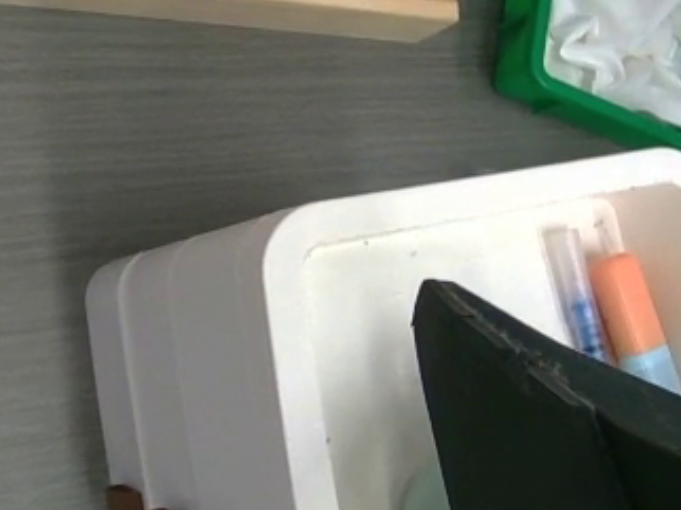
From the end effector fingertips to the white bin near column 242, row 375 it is 168mm.
